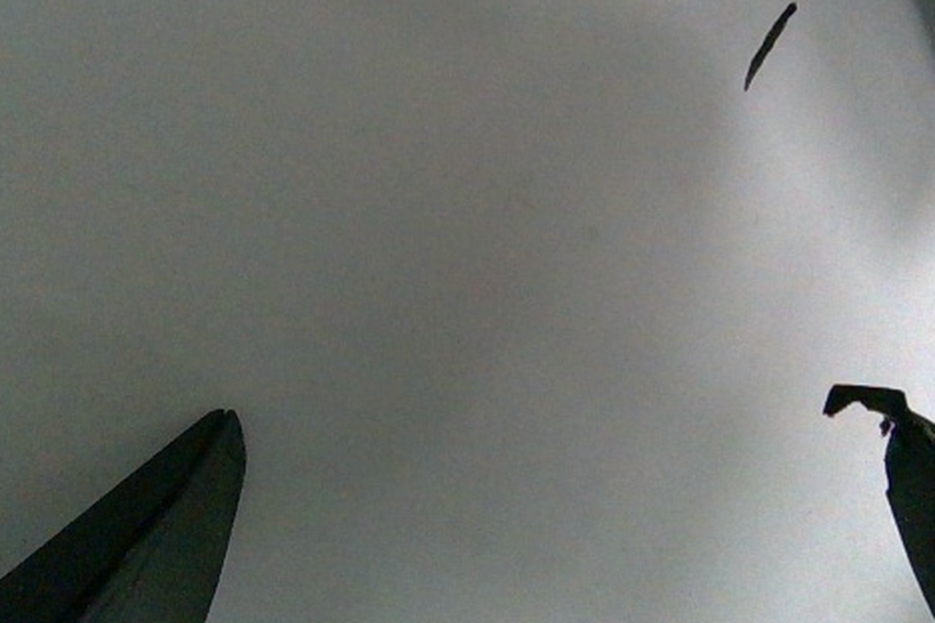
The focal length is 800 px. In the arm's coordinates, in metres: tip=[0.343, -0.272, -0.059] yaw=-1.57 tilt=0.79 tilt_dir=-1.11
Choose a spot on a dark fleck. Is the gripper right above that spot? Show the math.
Dark fleck: at (770, 44)
Spot straight below the gripper: (421, 364)
Offset right in the image ≈ 0.090 m
Offset up in the image ≈ 0.051 m
Image right, in the arm's axes = (cos(yaw), sin(yaw)) = (cos(-1.57), sin(-1.57)) = (0.001, -1.000)
Image up, in the arm's axes = (-sin(yaw), cos(yaw)) = (1.000, 0.001)
Move = offset right × image right + offset up × image up = 0.090 × (0.001, -1.000) + 0.051 × (1.000, 0.001) = (0.051, -0.090) m
Goal = tip + move = (0.343, -0.272) + (0.051, -0.090) = (0.394, -0.362) m
Distance to move = √(0.051² + (-0.090)²) = 0.103 m
Lined up (within 0.02 m)? 0.103 ≥ 0.02, so no
